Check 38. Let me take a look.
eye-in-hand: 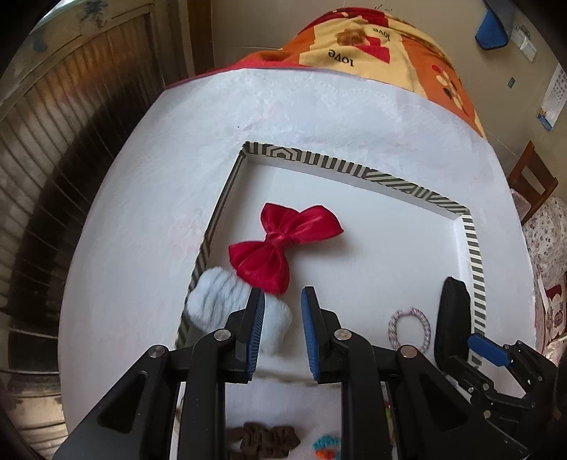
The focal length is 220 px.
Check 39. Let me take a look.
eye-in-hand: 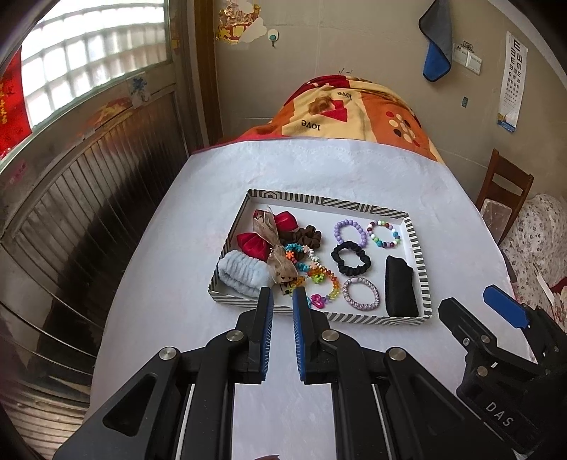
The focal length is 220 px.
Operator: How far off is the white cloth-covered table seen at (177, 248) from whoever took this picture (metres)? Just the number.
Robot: 0.364
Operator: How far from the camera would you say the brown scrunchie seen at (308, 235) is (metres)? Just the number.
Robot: 0.368
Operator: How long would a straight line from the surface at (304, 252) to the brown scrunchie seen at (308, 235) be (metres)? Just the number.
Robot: 0.034
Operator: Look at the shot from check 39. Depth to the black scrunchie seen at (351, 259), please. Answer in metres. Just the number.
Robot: 0.360
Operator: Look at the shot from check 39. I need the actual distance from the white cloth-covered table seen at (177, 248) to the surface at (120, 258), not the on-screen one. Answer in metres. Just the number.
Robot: 0.217
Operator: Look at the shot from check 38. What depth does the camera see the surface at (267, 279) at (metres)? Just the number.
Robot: 0.168
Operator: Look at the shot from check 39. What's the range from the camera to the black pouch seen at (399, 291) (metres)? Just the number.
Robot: 0.289
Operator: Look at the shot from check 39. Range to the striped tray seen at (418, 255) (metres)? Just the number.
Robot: 0.332
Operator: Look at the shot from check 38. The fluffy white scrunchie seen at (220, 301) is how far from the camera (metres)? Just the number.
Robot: 0.153
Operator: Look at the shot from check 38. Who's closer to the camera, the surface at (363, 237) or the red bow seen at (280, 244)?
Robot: red bow seen at (280, 244)
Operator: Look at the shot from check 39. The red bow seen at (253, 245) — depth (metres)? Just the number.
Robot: 0.352
